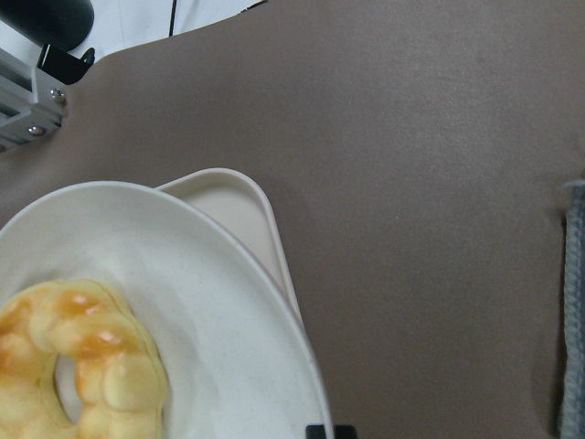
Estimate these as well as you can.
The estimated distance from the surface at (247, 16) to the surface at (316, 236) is 14 cm.
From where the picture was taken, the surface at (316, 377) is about 15 cm away.
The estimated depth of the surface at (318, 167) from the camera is 22 cm.
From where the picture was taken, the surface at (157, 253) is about 19 cm away.
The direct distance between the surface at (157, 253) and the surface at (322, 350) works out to 9 cm.
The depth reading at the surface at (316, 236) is 22 cm.
